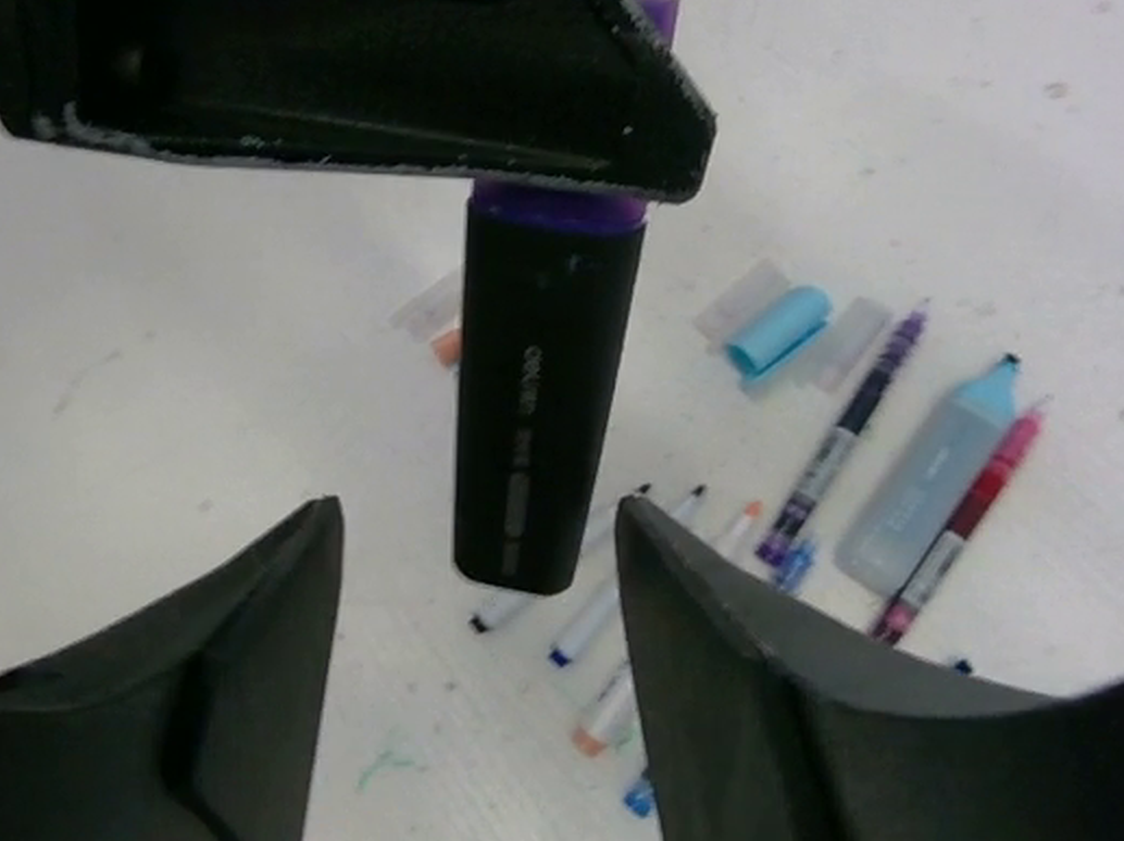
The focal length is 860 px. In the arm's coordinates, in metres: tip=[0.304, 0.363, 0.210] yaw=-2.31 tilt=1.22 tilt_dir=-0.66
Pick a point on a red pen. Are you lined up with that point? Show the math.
Red pen: pixel (898, 611)
Going straight down, the gripper lands at: (476, 479)
Gap right in the picture: about 0.108 m
Gap up in the picture: about -0.012 m
Picture right, in the arm's axes = (cos(yaw), sin(yaw)) = (cos(-2.31), sin(-2.31)) = (-0.674, -0.739)
Picture up, in the arm's axes = (-sin(yaw), cos(yaw)) = (0.739, -0.674)
Move = gap right * picture right + gap up * picture up = 0.108 * (-0.674, -0.739) + (-0.012) * (0.739, -0.674) = (-0.082, -0.072) m
Goal = tip + move = (0.304, 0.363) + (-0.082, -0.072) = (0.222, 0.291) m
Length of the move = sqrt((-0.082)^2 + (-0.072)^2) = 0.109 m
Lined up (within 0.02 m)? 0.109 >= 0.02, so no
